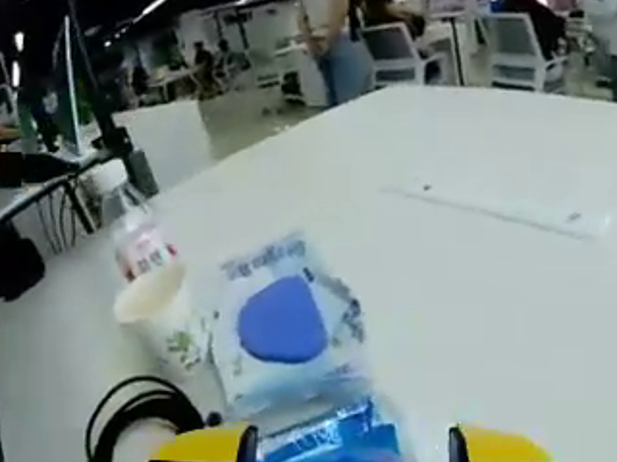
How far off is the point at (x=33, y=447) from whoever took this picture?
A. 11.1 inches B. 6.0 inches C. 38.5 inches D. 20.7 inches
A.
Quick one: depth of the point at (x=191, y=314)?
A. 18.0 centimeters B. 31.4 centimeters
B.
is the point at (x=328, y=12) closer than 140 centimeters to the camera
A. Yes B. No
B.
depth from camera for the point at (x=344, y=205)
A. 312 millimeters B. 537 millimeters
B.
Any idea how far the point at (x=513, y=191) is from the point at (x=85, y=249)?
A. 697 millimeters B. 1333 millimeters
A.
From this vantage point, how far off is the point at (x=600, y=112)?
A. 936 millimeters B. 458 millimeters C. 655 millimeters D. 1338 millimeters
C.
